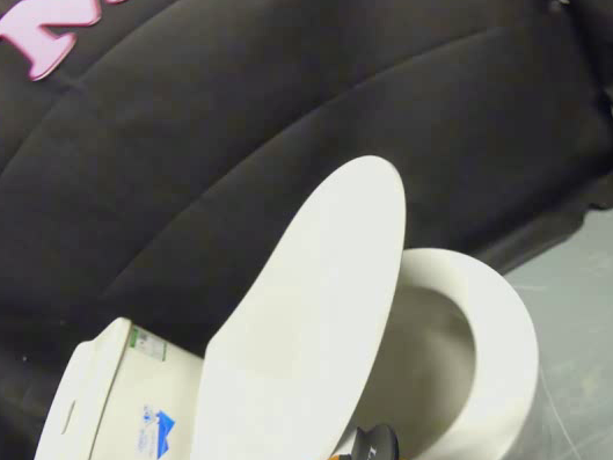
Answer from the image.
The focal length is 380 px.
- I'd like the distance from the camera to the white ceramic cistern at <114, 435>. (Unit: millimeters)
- The white ceramic cistern at <114, 435> sits about 404 millimeters away.
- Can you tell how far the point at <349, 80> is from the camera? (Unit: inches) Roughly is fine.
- I'd estimate 24 inches.
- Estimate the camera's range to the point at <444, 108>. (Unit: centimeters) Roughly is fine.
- Roughly 63 centimeters from the viewpoint.
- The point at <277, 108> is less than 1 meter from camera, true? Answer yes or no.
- Yes.
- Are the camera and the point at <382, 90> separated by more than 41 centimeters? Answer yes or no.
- Yes.
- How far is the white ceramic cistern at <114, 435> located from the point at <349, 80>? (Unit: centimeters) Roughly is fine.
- Straight line: 72 centimeters.
